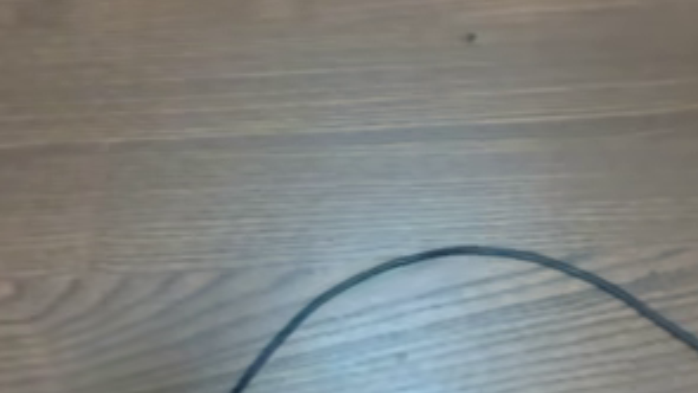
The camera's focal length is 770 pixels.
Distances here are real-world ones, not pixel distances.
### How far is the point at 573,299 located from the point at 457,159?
121 millimetres.

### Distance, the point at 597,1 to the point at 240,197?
299 millimetres.

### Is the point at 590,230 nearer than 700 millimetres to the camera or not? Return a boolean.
True

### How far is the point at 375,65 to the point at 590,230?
186 millimetres.

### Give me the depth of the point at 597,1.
582 millimetres.

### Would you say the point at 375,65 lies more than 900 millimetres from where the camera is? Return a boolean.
False

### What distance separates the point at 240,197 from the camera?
505 millimetres.

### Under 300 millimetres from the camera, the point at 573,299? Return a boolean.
False

